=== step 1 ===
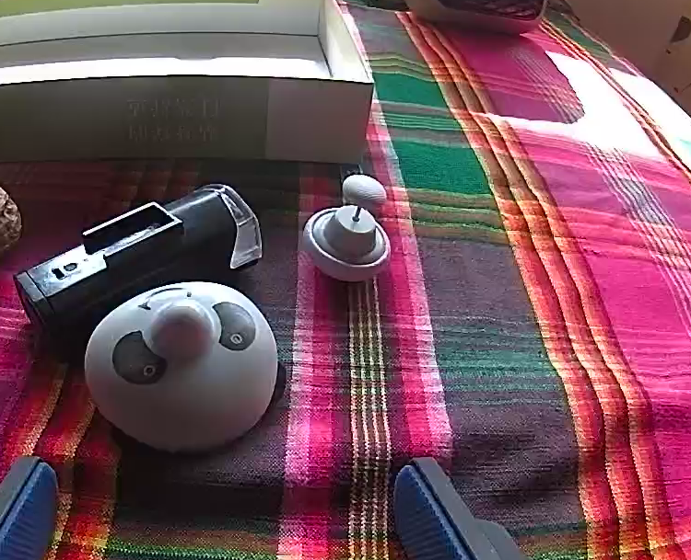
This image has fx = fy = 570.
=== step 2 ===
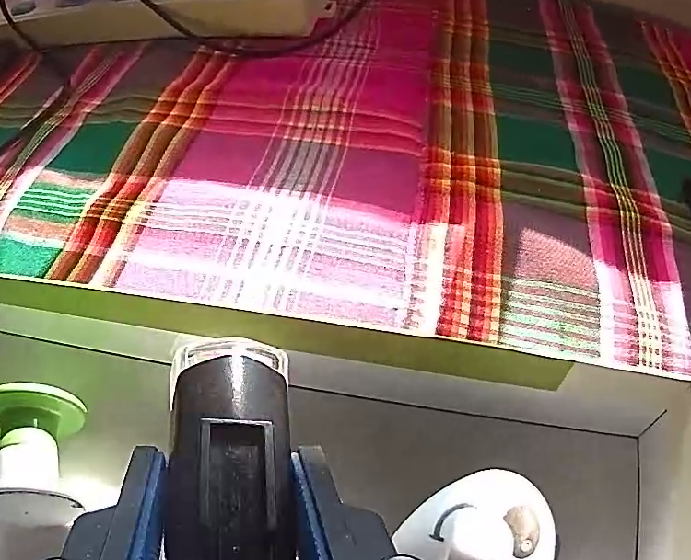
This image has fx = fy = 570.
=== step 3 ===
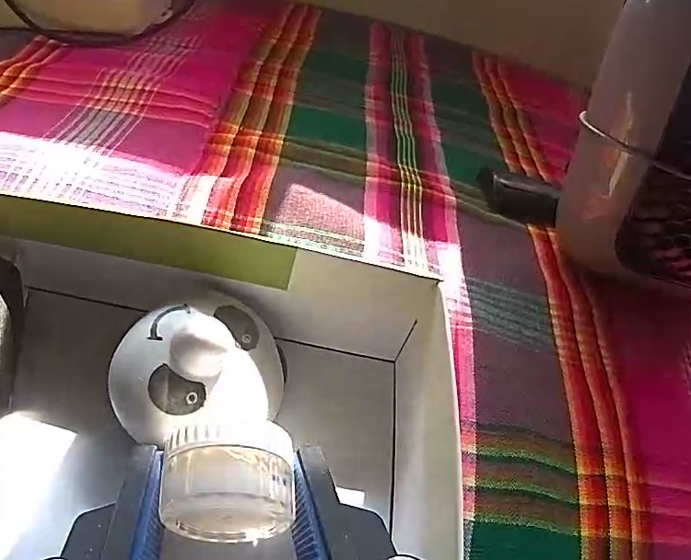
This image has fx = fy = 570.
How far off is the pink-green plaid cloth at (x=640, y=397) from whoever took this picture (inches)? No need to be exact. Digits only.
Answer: 7
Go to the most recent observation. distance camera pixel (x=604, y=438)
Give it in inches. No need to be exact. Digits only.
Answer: 7
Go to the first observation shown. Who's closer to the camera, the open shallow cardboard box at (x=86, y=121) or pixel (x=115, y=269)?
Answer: pixel (x=115, y=269)
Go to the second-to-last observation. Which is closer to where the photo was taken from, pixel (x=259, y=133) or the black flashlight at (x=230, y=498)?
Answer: black flashlight at (x=230, y=498)
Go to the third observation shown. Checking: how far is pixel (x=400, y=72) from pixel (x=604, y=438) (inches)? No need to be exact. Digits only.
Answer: 10
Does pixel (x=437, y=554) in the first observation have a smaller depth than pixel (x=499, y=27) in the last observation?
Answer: yes
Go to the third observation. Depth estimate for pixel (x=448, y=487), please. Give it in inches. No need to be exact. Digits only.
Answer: 4
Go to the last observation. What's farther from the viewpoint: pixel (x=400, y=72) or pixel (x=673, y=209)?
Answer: pixel (x=400, y=72)
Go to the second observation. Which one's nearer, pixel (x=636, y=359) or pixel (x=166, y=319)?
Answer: pixel (x=166, y=319)
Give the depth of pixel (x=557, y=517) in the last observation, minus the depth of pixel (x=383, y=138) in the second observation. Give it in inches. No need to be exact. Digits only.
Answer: -4
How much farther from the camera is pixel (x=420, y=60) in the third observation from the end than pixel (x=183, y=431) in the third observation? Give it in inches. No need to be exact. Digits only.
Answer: 8
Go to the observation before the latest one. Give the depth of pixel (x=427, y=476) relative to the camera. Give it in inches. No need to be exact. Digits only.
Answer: 6
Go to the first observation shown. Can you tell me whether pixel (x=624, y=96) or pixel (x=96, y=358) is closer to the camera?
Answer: pixel (x=96, y=358)
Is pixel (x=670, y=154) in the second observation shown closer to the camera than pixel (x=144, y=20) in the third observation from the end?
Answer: yes
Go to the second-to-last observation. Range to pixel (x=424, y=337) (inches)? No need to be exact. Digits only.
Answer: 5
